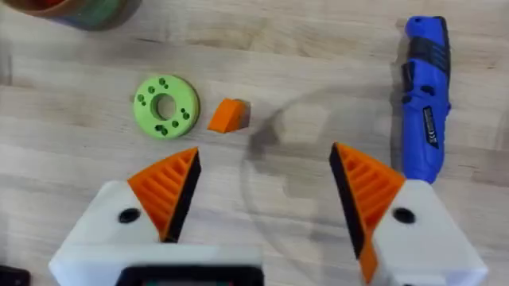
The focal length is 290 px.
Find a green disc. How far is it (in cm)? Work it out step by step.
Pixel: (163, 86)
Opposite edges: (134, 107), (199, 107)
Size in pixels = 199 - 134 = 65 px
Actual size ≈ 9.2 cm
Distance from the camera = focal length · actual size / size in pixels = 290 · 9.2 / 65 = 41.0 cm
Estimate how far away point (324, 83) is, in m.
0.395
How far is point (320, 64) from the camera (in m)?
0.394
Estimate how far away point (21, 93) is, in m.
0.445
